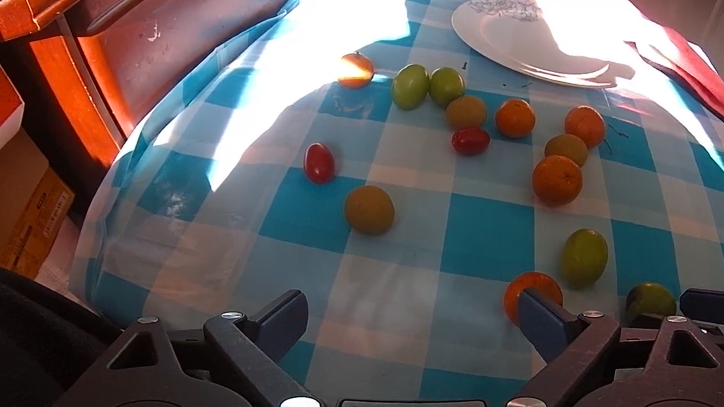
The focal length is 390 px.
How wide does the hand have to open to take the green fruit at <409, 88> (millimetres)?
28 mm
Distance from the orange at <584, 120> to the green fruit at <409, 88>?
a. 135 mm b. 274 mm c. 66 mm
a
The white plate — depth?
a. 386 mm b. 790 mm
a
